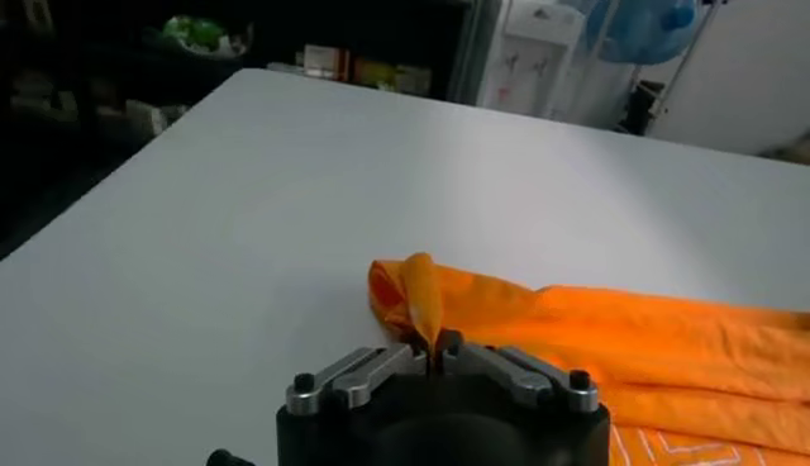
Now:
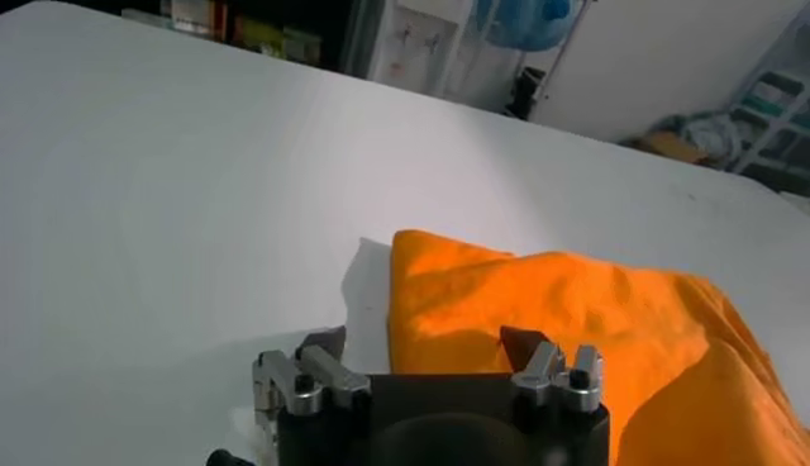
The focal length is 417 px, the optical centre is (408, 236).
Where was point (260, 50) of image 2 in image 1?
[377, 86]
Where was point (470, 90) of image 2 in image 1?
[580, 109]
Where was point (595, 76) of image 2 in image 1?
[724, 84]
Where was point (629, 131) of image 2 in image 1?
[770, 141]
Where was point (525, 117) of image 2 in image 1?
[642, 132]
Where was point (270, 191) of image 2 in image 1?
[426, 210]
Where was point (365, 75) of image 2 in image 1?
[474, 102]
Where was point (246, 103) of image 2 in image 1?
[394, 136]
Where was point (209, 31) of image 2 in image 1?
[334, 74]
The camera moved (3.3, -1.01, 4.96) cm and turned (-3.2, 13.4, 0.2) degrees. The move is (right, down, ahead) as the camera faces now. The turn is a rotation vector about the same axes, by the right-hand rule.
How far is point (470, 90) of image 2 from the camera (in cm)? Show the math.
Same point in image 1: (580, 109)
Lens distortion: small
With the camera's turn undone = (580, 109) rotated by (3.2, -13.4, -0.2) degrees = (476, 92)
Shift in x = 476 − 470 = 6 px, too small to triangulate
Depth ≈ 197.7 cm
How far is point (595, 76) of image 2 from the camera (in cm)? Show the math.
Same point in image 1: (724, 84)
Lens distortion: small
With the camera's turn undone = (724, 84) rotated by (3.2, -13.4, -0.2) degrees = (596, 78)
Shift in y = 78 − 76 = 2 px, too small to triangulate
Depth ≈ 208.1 cm
